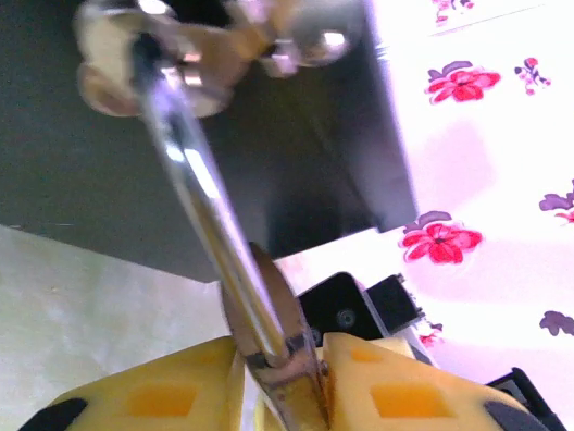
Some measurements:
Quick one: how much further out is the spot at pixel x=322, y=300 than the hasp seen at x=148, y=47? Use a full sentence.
The spot at pixel x=322, y=300 is more remote from the camera than the hasp seen at x=148, y=47 by 6 inches.
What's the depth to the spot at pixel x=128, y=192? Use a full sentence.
The range from the camera to the spot at pixel x=128, y=192 is 4 inches.
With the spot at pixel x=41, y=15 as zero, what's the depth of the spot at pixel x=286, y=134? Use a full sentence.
Along the depth axis, the spot at pixel x=286, y=134 lies beyond the spot at pixel x=41, y=15 by 1 inch.
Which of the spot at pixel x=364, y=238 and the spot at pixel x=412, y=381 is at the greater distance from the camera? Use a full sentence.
Of the spot at pixel x=364, y=238 and the spot at pixel x=412, y=381, the one with the larger depth is the spot at pixel x=364, y=238.
